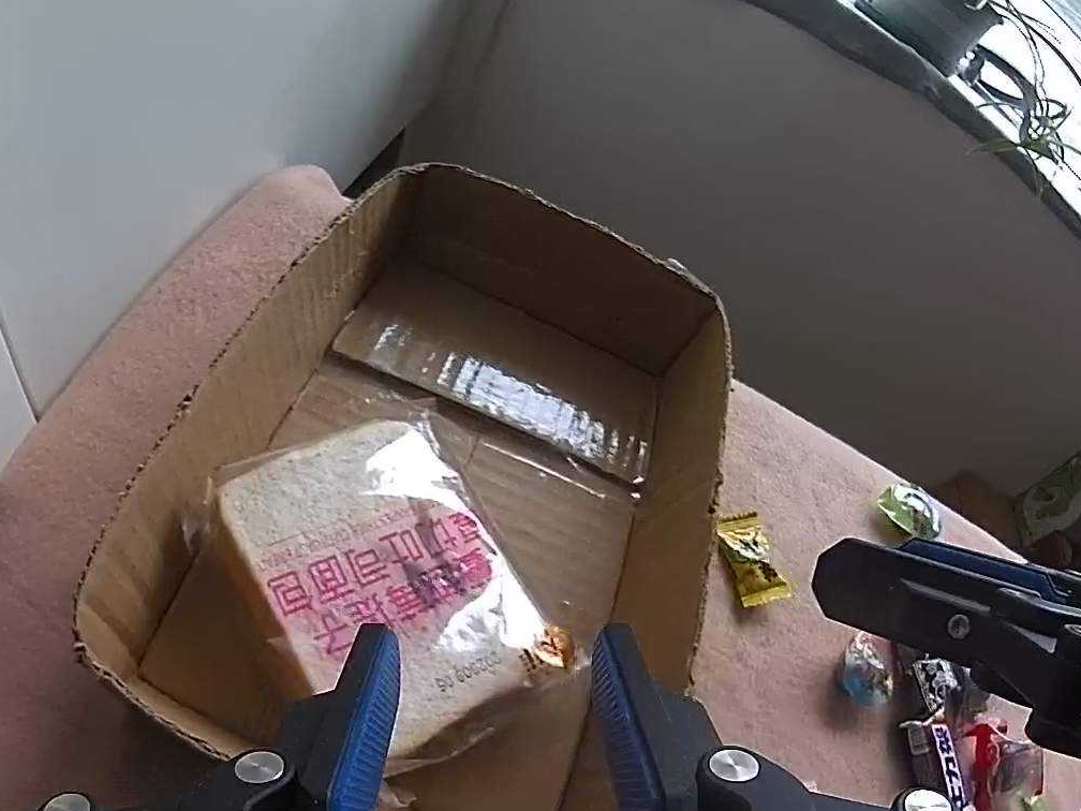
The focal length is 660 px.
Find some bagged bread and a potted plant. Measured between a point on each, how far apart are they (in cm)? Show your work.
Bagged bread: at (344, 530), depth ≈ 20.3 cm
Potted plant: at (934, 8), depth ≈ 45.9 cm
Offset in the image plane ≈ 73.9 cm
Depth offset = 45.9 − 20.3 = 25.6 cm
Distance = √(offset in the image plane² + depth offset²) = √(73.9² + 25.6²) = 78.2 cm
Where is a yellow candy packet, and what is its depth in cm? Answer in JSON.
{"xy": [743, 535], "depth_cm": 30.4}
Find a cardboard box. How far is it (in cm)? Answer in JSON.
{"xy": [606, 347], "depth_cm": 33.4}
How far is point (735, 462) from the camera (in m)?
0.33
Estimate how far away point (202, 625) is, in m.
0.20
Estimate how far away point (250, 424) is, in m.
0.23
